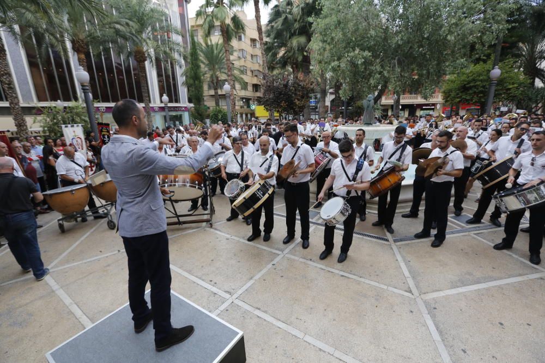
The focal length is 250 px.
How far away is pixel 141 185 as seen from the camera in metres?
2.14

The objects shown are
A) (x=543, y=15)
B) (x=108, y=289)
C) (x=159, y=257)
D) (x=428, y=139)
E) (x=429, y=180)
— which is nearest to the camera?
(x=159, y=257)

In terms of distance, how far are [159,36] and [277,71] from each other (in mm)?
12545

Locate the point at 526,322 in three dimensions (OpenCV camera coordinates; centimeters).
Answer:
(300, 167, 298)

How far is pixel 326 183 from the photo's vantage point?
4332mm

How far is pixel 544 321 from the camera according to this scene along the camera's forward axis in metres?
2.99

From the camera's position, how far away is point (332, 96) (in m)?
50.9

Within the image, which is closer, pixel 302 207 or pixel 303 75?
pixel 302 207

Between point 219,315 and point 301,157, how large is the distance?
2775mm

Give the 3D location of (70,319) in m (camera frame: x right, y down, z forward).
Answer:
(-2.66, 1.83, 3.33)

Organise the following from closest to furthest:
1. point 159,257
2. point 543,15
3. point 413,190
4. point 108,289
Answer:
point 159,257, point 108,289, point 413,190, point 543,15

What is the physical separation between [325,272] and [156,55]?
27.3 metres

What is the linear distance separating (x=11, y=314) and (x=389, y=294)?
5.23 meters

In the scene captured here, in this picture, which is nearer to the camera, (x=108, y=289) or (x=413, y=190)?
(x=108, y=289)

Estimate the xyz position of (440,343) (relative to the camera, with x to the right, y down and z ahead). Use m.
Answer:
(1.85, 1.78, 2.77)

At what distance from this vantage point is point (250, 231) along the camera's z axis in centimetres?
568

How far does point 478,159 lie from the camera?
5957mm

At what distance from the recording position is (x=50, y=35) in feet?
51.0

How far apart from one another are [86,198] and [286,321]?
5.10m

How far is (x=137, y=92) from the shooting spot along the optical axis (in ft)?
94.6

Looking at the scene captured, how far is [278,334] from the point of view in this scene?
2.95m

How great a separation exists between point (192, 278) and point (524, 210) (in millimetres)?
5286

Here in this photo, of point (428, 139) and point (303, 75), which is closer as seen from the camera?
point (428, 139)
